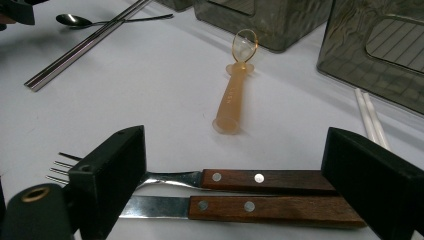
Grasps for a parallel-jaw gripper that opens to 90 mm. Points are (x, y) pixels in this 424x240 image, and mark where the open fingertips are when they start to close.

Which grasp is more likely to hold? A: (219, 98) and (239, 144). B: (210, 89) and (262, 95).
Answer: B

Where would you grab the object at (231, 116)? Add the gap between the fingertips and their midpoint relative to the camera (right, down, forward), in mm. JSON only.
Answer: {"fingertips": [[213, 94], [255, 95]], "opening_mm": 38, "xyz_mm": [20, -22, 194]}

